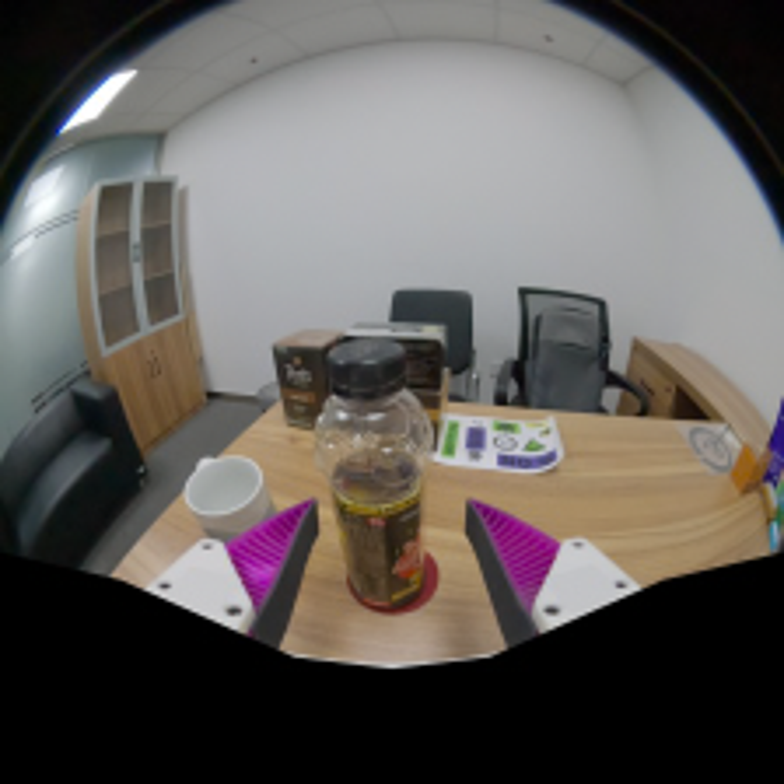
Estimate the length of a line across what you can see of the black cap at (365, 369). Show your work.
Actual span ≈ 3.4 cm
Opposite edges: (330, 369), (404, 369)
Apparent span = 404 − 330 = 74 px
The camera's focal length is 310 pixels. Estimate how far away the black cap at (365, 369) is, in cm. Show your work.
Distance from the camera = focal length × actual span / apparent span = 310 × 3.4 / 74 = 14.2 cm
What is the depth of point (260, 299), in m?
1.785
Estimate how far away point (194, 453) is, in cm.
157.5
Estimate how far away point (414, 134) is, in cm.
116.6
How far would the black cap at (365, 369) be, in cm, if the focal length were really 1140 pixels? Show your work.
Distance from the camera = focal length × actual span / apparent span = 1140 × 3.4 / 74 = 52.4 cm
